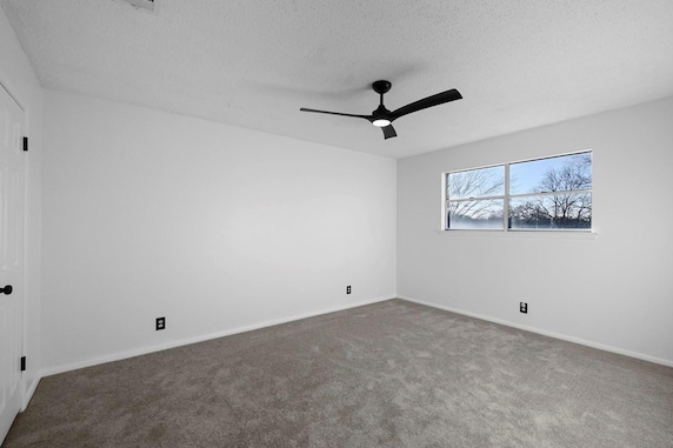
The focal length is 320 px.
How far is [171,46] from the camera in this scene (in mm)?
2200

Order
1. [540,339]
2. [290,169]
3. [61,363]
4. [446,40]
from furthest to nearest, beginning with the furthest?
[290,169] → [540,339] → [61,363] → [446,40]

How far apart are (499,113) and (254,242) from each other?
3201 mm

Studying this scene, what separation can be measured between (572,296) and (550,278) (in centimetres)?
29

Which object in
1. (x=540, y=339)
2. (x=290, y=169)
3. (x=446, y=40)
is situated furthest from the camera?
(x=290, y=169)

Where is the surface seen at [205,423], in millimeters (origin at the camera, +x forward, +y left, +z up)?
(2092, 849, -1303)

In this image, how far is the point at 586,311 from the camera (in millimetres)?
3353

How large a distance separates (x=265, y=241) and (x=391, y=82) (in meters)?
2.49

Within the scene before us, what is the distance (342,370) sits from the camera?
111 inches

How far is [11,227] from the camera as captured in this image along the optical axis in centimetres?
213

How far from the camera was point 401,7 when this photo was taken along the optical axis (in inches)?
68.8

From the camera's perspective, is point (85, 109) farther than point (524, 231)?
No

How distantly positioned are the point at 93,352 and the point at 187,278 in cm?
101

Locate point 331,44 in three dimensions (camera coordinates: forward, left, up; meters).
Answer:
(2.10, 0.03, 1.20)

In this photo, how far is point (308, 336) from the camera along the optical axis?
3690 mm

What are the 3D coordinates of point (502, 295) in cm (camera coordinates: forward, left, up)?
(410, -222, -95)

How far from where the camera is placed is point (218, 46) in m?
2.18

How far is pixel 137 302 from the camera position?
10.7 ft

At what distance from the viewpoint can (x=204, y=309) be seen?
3.66m

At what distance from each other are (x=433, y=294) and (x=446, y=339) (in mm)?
1465

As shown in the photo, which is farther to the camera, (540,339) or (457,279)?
(457,279)

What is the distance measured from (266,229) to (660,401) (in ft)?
13.2

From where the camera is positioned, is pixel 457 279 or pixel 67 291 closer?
pixel 67 291
